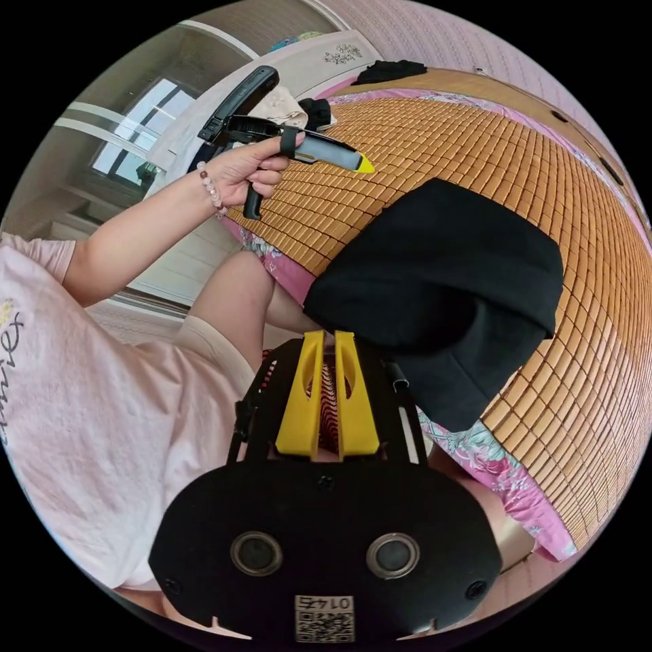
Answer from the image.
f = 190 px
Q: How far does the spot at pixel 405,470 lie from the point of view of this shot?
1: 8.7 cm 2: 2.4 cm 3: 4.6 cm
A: 3
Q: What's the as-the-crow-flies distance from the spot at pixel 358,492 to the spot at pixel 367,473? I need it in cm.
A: 0.6 cm
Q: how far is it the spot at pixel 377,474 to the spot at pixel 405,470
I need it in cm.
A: 0.9 cm
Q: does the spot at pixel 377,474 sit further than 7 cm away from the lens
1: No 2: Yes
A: 1
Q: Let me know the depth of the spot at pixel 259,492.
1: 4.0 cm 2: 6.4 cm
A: 1
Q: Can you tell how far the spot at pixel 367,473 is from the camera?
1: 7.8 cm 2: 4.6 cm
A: 2
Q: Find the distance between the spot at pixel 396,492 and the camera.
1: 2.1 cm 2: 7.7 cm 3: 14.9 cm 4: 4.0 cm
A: 4
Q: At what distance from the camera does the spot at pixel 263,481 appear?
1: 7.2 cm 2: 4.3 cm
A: 2
